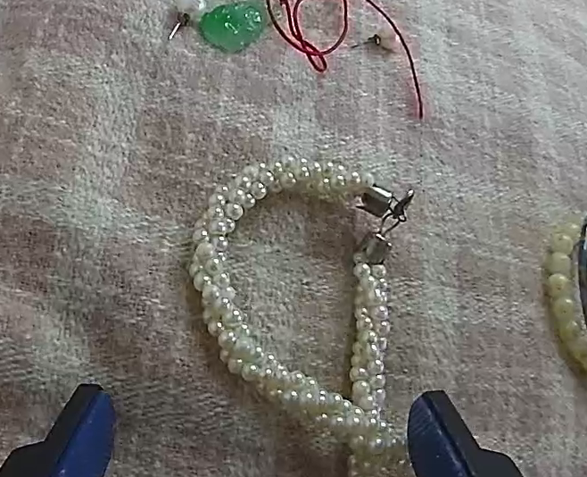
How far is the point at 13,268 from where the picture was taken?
11.5 centimetres

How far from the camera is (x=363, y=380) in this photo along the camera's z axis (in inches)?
5.17

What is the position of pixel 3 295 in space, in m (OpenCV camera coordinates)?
(-0.066, 0.013, 0.112)

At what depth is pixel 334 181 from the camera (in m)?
0.142

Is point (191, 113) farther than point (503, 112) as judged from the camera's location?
No

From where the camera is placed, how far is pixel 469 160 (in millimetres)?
171

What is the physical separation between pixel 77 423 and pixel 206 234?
5.6 cm

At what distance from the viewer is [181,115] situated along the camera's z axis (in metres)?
0.143

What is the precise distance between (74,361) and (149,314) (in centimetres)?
2.0

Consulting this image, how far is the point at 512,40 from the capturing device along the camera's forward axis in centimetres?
20.6

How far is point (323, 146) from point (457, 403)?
0.080 meters

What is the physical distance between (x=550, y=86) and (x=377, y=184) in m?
0.105

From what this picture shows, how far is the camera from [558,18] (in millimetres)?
228

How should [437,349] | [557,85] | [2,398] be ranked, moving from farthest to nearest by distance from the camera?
[557,85], [437,349], [2,398]

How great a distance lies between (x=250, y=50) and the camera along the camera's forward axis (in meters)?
0.159

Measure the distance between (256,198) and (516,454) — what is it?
102mm

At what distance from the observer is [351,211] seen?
0.487 ft

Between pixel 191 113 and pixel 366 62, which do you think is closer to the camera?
pixel 191 113

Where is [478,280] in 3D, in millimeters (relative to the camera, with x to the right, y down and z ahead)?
(54, 12, 155)

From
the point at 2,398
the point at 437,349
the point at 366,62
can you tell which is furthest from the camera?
the point at 366,62

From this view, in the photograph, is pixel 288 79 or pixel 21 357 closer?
pixel 21 357

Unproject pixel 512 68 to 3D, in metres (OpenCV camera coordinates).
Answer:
(0.087, -0.067, 0.198)

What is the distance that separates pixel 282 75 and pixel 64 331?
0.095m
